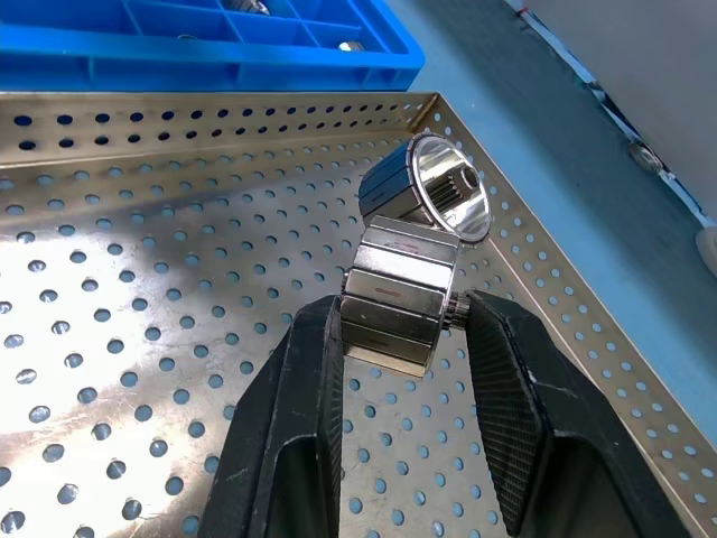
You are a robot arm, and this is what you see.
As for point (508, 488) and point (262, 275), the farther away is point (262, 275).
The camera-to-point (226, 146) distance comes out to 26.1 centimetres.
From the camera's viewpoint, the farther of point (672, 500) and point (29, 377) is point (672, 500).
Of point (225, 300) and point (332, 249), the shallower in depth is point (225, 300).
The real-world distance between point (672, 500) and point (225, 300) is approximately 29.3 centimetres.
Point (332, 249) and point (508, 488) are 19.7 centimetres apart.
